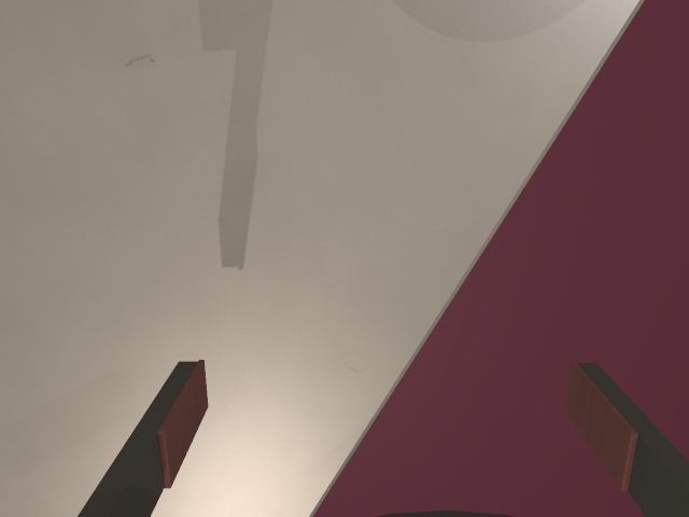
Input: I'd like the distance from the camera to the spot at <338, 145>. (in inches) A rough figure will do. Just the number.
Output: 6
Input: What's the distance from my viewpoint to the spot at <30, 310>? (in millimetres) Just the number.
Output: 161
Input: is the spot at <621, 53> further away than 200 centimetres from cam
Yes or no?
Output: no
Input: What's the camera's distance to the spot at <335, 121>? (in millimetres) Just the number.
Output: 147
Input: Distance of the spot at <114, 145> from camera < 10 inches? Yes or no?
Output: yes
